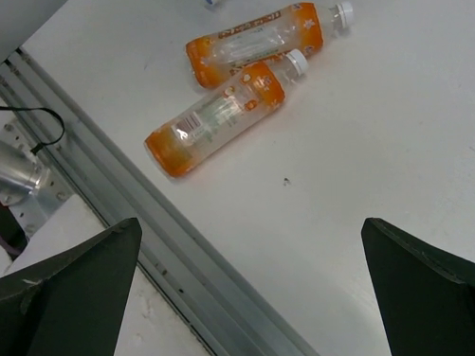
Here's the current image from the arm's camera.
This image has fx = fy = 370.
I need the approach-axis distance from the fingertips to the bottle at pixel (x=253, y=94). That'd be 276 millimeters.
